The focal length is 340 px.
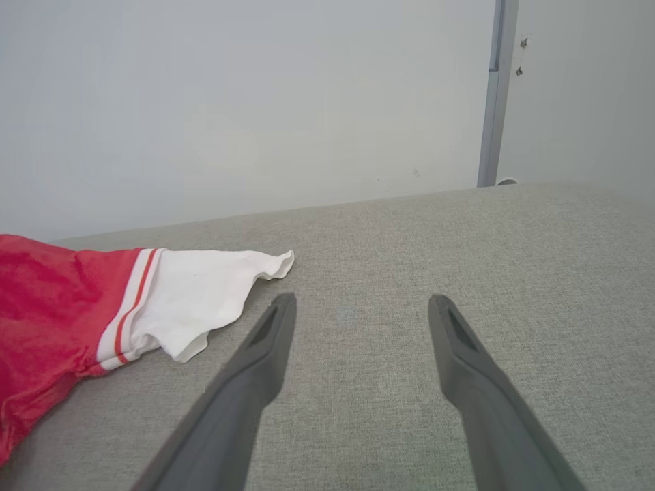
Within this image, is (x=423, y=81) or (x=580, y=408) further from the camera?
(x=423, y=81)

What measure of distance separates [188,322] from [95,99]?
0.417 meters

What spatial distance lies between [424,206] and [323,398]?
0.233 m

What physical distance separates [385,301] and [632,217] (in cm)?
25.8

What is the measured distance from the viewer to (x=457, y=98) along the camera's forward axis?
46.8 cm

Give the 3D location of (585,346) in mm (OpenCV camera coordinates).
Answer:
(155, 61, 189)

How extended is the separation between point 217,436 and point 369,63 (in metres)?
0.482

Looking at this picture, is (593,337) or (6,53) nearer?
(593,337)

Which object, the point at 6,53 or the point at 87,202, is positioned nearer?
the point at 6,53

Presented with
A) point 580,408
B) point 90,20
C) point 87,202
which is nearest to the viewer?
point 580,408

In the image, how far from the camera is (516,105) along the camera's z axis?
524 millimetres

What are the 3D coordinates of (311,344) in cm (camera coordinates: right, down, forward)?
(-1.0, 6.5, 22.3)

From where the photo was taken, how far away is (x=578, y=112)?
20.60 inches

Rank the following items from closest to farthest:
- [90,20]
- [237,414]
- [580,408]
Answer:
[237,414] → [580,408] → [90,20]

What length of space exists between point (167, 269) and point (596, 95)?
0.666 meters

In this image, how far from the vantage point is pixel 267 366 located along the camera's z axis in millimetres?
83

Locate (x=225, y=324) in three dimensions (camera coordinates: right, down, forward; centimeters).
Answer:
(-7.0, 5.5, 24.1)

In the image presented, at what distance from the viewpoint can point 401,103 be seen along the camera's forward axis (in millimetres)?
476

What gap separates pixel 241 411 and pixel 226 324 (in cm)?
17.7

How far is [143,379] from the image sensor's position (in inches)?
8.94

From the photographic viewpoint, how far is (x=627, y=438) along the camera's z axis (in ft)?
0.485

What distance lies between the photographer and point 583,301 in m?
0.216

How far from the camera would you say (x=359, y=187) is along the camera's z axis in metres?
0.549
